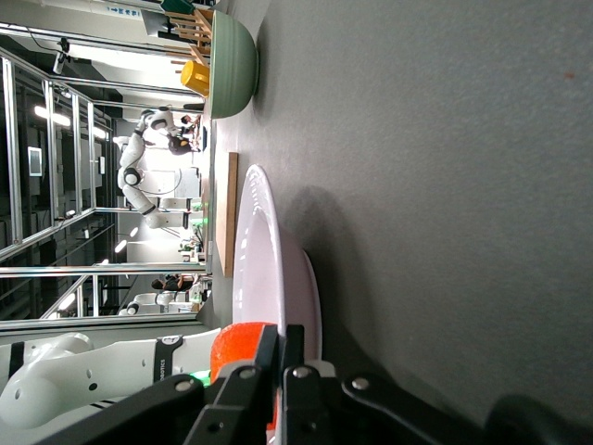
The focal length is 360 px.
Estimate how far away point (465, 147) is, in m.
0.103
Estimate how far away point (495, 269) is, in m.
0.092
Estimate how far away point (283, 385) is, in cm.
12.2
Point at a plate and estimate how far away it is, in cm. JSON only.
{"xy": [284, 294], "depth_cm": 16.3}
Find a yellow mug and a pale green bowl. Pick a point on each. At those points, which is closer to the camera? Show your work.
Yellow mug: pixel (195, 73), depth ~ 87.5 cm
Pale green bowl: pixel (233, 57), depth ~ 41.7 cm
Compare the depths: 41.7 < 87.5
Closer to the camera: pale green bowl
